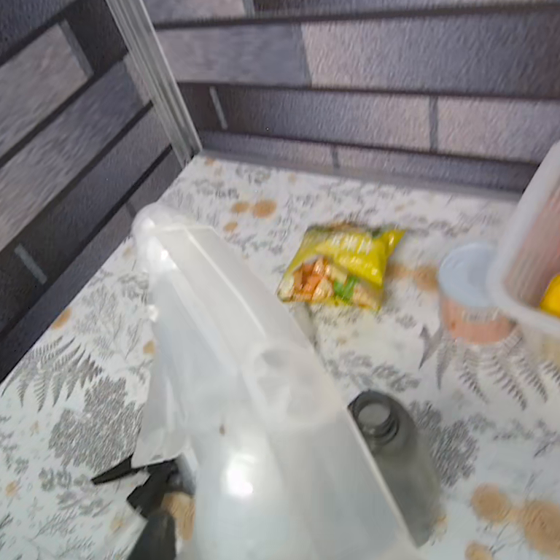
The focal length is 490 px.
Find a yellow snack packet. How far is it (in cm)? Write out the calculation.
Pixel: (337, 270)
Opposite edges: (336, 304), (344, 223)
Apparent size = sqrt((344 - 336)^2 + (304 - 223)^2) = 81 px
True size: about 9.7 cm
Distance = focal length * true size / apparent size = 490 * 9.7 / 81 = 58.7 cm
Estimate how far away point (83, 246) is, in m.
0.785
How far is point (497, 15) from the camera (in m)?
0.507
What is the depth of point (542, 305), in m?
0.435
